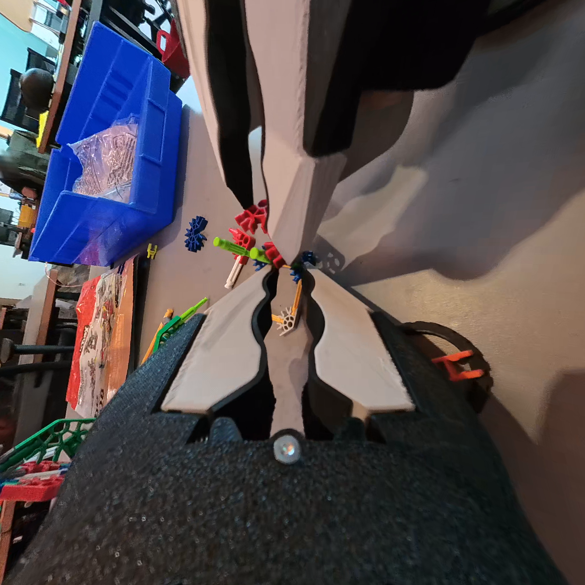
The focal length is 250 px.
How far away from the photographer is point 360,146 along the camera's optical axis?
0.087 metres

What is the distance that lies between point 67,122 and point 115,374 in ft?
1.308

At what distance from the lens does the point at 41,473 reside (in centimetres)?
14.8

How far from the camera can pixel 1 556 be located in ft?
3.541

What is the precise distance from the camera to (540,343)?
89 millimetres

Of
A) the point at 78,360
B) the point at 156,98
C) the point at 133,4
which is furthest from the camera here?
the point at 133,4

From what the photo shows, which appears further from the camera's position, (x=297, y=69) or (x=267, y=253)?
(x=267, y=253)

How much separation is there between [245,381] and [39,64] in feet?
14.512

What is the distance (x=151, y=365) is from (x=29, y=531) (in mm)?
2091

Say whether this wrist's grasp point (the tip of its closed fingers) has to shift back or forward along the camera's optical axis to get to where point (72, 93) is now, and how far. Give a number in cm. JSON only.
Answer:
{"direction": "forward", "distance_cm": 19.0}

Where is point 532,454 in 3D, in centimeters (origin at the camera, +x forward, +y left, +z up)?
(8.6, -8.4, -5.7)

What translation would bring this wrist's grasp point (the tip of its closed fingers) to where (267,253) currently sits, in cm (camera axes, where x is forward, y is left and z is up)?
(-2.6, 1.3, 0.4)

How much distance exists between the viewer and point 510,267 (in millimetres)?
98

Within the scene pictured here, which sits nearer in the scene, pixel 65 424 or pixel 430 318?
pixel 430 318

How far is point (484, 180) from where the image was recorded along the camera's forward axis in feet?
0.353

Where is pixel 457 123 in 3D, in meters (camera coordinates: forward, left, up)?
(0.118, -0.080, 0.081)

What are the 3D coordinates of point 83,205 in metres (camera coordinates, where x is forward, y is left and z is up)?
(0.248, 0.212, 0.088)

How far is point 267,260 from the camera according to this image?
13.2 centimetres

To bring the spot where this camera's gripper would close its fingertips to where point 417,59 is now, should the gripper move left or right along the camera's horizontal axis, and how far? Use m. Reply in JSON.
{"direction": "right", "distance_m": 0.029}

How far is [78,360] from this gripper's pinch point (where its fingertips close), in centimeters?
53.1

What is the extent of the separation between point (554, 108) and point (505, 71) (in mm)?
30

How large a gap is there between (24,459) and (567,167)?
30.0 centimetres

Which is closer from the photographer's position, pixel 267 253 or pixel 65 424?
pixel 267 253

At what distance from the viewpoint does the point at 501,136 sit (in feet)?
0.349

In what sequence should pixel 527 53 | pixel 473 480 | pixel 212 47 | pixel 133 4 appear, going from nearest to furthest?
pixel 473 480
pixel 212 47
pixel 527 53
pixel 133 4

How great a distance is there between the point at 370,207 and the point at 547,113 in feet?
0.244

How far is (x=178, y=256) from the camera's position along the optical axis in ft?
0.938
